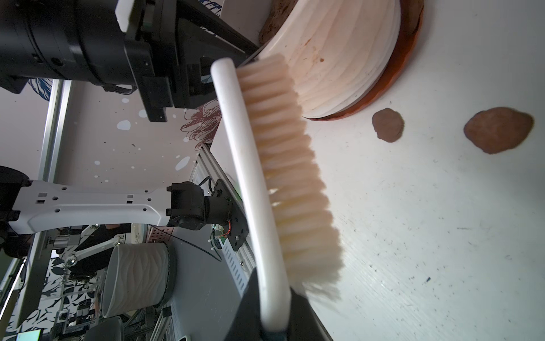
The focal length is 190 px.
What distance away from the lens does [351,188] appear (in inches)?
10.80

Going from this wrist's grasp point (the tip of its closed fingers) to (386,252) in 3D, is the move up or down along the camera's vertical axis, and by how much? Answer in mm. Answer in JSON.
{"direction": "down", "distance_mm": 44}

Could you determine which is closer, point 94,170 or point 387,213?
point 387,213

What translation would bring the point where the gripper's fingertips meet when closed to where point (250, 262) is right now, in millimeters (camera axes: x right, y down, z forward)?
(-49, 136, 313)

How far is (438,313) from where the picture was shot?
0.625 ft

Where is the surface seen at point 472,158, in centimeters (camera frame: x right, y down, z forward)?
(19.9, -0.9, 19.0)

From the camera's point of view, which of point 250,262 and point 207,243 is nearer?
point 250,262

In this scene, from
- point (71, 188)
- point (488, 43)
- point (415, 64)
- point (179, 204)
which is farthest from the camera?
point (179, 204)

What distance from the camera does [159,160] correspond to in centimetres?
66.5

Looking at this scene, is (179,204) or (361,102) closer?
(361,102)

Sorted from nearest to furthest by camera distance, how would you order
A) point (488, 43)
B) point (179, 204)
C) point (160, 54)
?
1. point (160, 54)
2. point (488, 43)
3. point (179, 204)

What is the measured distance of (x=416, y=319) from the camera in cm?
20.2

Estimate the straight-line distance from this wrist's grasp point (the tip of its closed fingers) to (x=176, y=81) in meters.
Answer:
0.151

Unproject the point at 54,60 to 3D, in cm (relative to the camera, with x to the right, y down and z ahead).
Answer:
(-15.6, -7.2, 13.6)

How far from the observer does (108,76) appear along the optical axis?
0.488 ft

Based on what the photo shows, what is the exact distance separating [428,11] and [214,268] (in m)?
0.616

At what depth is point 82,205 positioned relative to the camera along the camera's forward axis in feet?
1.002

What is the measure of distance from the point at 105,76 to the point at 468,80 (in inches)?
13.44

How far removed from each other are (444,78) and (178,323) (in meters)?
0.842

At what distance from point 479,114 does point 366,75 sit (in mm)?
115

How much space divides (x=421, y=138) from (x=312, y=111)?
13.2 centimetres

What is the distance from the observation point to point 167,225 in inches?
15.44

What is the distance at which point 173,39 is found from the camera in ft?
0.426

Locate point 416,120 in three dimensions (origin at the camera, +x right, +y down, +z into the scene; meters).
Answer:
(0.172, -0.054, 0.230)

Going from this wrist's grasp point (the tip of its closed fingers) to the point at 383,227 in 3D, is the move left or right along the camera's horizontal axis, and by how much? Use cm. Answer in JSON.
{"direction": "right", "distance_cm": 13.6}

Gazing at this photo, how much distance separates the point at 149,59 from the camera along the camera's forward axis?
0.124 meters

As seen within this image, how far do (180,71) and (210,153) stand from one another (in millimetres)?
526
